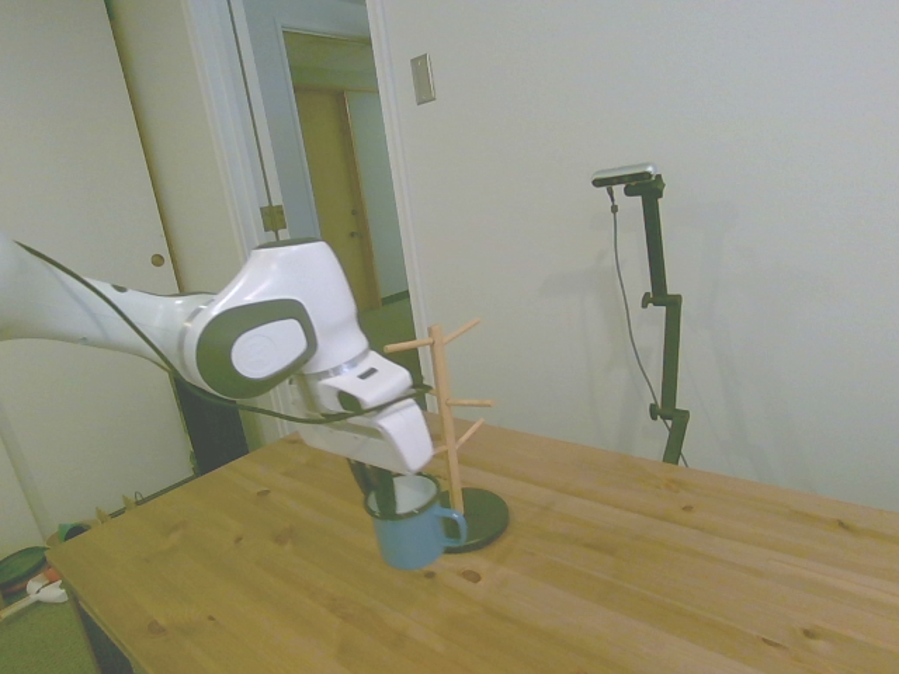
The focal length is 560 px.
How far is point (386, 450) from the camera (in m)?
0.57
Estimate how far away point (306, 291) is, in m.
0.53
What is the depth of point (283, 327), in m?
0.50
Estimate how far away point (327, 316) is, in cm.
54.1
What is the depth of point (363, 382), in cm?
55.6
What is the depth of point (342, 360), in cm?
55.8
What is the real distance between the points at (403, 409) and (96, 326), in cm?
29.2
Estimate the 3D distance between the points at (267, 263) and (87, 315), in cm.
16.4
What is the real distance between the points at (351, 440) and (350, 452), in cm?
2.2
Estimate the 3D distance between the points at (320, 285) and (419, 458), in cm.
19.7
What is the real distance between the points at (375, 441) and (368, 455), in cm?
3.0
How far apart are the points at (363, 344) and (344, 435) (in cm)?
11.2
